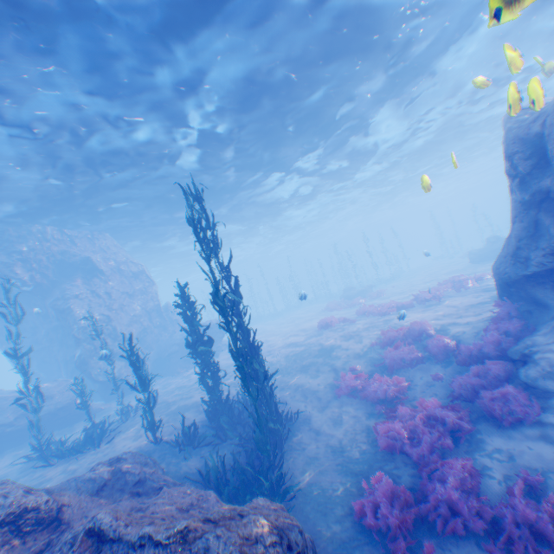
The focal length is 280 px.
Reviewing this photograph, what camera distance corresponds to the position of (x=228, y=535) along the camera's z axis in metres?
4.00

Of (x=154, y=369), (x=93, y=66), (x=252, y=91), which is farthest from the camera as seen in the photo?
(x=154, y=369)

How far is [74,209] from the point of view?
18062 millimetres

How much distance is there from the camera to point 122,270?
22.9m

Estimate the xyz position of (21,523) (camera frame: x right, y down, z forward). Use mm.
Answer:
(-4469, 4303, 4840)

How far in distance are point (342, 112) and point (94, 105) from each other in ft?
42.9

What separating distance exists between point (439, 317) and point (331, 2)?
13.6 m

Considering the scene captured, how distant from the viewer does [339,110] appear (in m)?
16.5

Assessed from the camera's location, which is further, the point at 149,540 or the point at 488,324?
the point at 488,324

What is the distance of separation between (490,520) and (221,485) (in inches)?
229

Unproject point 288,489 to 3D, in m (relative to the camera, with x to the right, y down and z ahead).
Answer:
(0.28, 5.14, 6.70)

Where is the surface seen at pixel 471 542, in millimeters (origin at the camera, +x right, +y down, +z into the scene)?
(3642, 4972, 5191)

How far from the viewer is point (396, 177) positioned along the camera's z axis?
116 ft

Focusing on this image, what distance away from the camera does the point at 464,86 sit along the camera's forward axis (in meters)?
18.4

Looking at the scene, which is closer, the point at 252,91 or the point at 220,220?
the point at 252,91

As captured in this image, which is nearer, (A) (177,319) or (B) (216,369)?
(B) (216,369)

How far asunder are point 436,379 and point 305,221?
36338 millimetres

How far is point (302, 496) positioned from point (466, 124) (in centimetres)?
3126

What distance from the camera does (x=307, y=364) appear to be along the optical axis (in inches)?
550

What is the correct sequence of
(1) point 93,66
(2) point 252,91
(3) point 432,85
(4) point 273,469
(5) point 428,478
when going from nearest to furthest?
(5) point 428,478 → (4) point 273,469 → (1) point 93,66 → (2) point 252,91 → (3) point 432,85

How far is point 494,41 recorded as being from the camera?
14.8m

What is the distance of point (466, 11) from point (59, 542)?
21346 mm

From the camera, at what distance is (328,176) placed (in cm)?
2702
